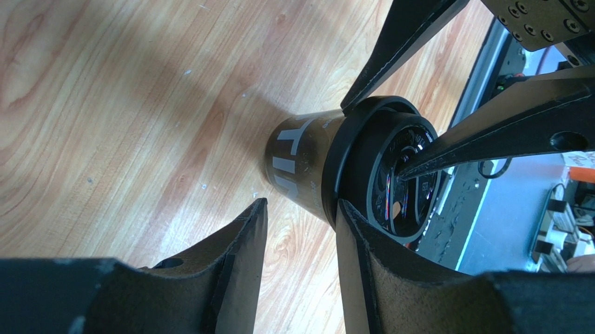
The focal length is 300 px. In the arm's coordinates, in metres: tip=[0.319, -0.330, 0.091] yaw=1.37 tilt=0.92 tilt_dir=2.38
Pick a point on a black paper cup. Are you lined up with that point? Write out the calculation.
Black paper cup: pixel (300, 163)
Spot straight below the gripper: (233, 181)
Gap right in the picture: about 0.017 m
Gap up in the picture: about 0.018 m
Picture right, in the arm's axes = (cos(yaw), sin(yaw)) = (cos(1.37), sin(1.37)) = (0.199, 0.980)
Picture up, in the arm's axes = (-sin(yaw), cos(yaw)) = (-0.980, 0.199)
Move = gap right * picture right + gap up * picture up = 0.017 * (0.199, 0.980) + 0.018 * (-0.980, 0.199) = (-0.014, 0.020) m
Target = tip + move = (0.319, -0.330) + (-0.014, 0.020) = (0.305, -0.310) m
Length of the move = sqrt((-0.014)^2 + 0.020^2) = 0.024 m
Lined up (within 0.02 m)? 0.024 >= 0.02, so no
